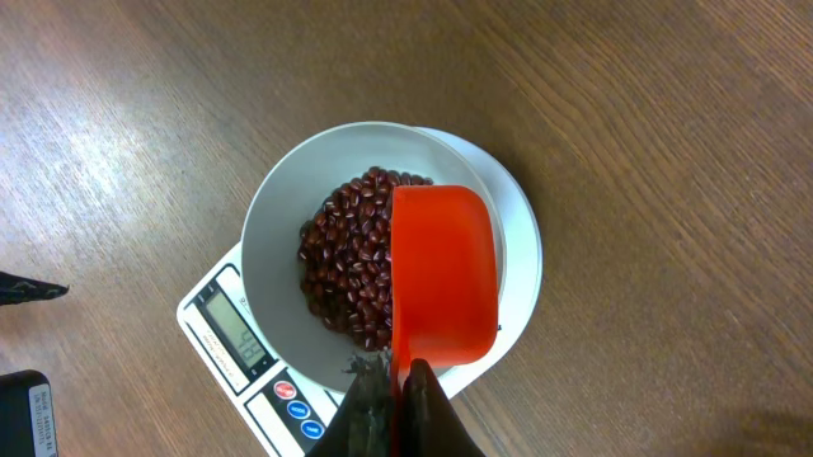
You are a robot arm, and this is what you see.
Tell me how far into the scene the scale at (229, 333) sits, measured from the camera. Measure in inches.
10.4 inches.
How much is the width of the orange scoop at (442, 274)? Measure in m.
That'd be about 0.029 metres.
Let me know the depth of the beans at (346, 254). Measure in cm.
Estimated at 21.9 centimetres.
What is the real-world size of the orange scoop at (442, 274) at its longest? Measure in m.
0.051 metres end to end.
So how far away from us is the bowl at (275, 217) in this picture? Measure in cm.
I'd say 20.5 centimetres.
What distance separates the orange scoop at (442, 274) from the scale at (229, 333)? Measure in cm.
roughly 20.6 centimetres
